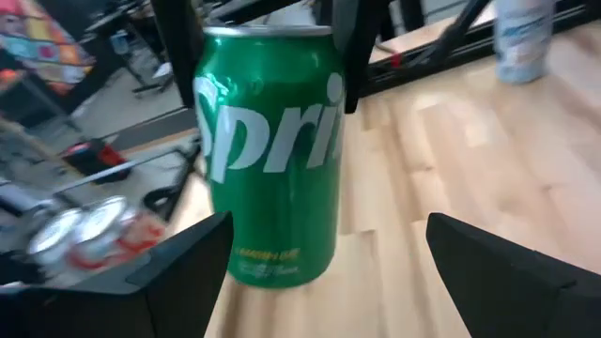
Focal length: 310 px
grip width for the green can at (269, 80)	58 mm
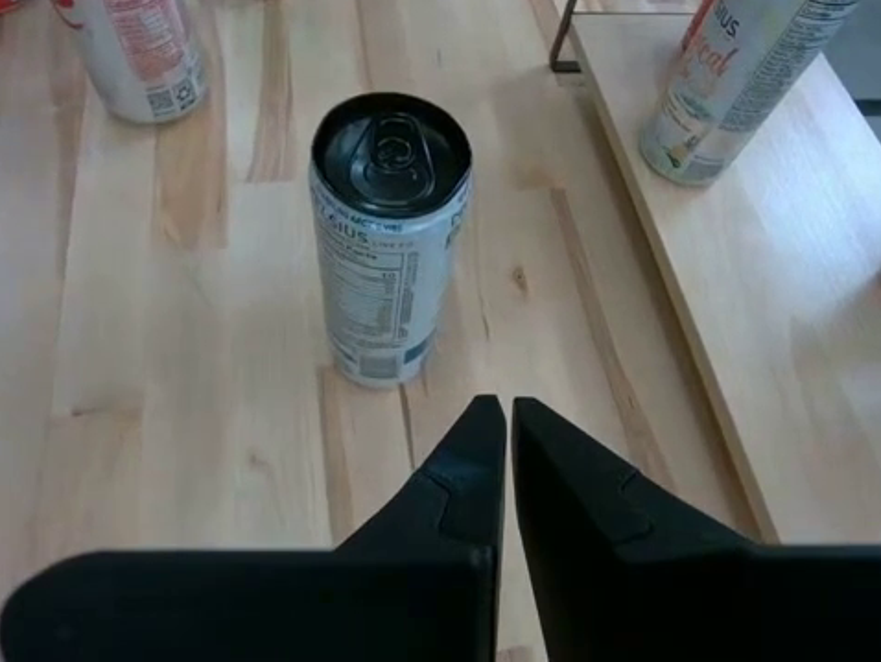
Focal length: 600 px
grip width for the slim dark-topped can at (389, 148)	50 mm
